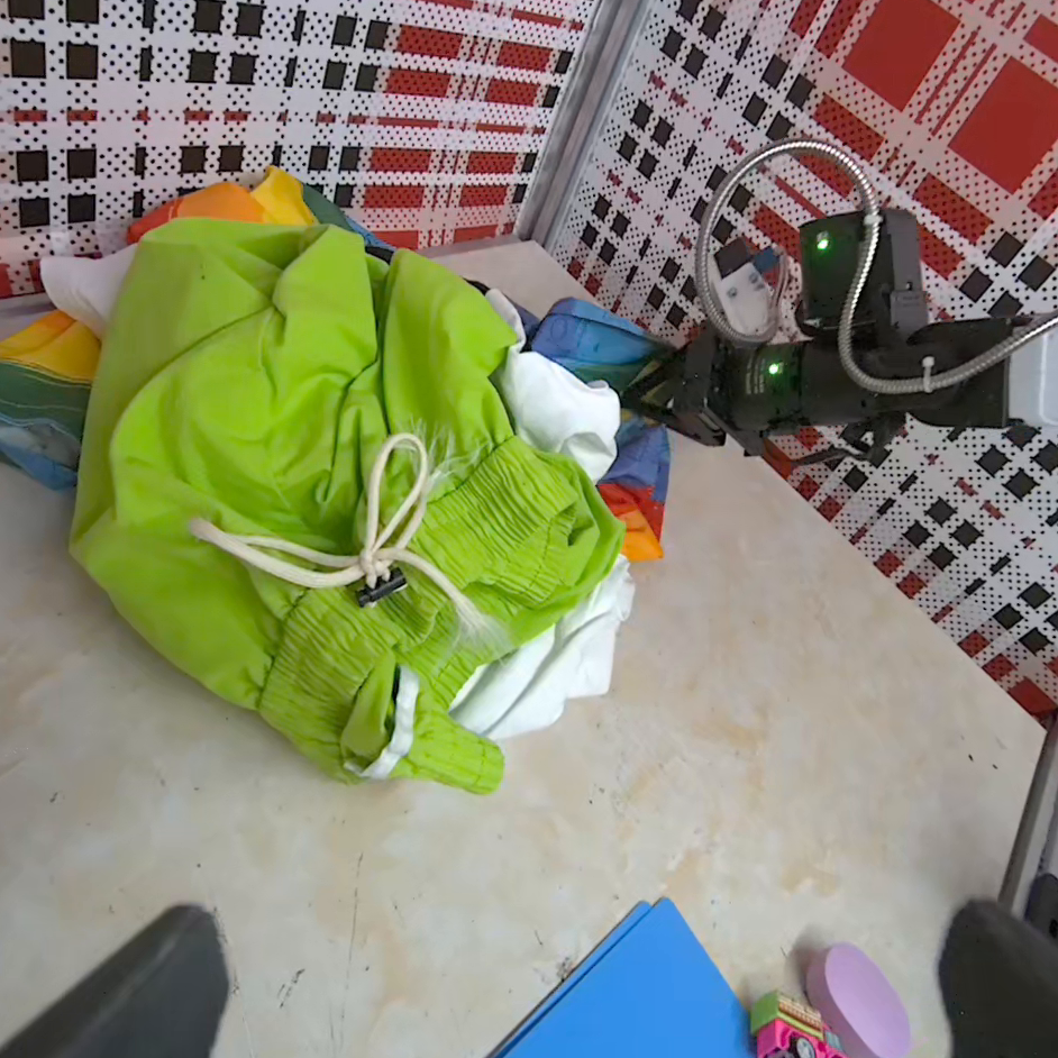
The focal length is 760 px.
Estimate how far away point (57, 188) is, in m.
0.52
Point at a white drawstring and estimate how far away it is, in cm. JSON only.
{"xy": [255, 549], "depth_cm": 32.6}
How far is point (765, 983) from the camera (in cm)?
43.0
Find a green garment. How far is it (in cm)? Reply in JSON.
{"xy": [285, 348], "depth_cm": 36.6}
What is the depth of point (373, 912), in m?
0.37
